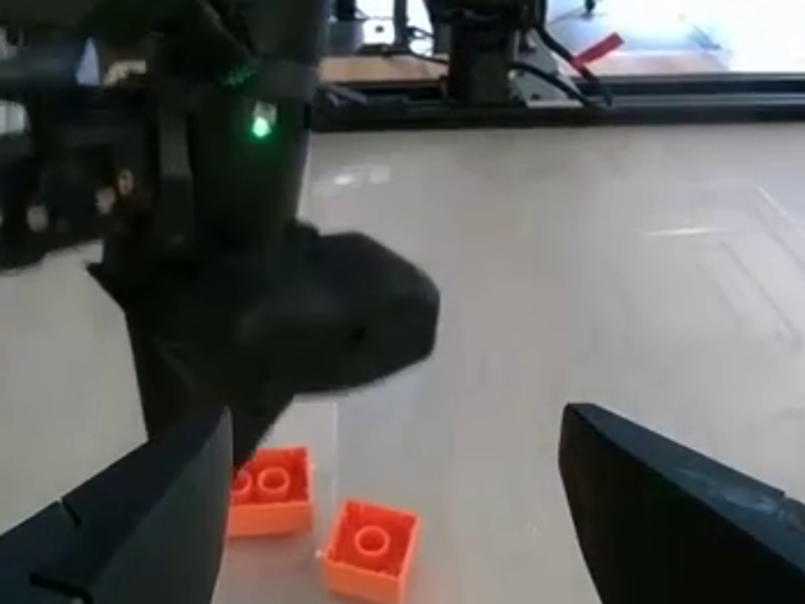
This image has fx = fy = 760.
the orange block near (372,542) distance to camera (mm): 297
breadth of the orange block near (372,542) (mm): 34
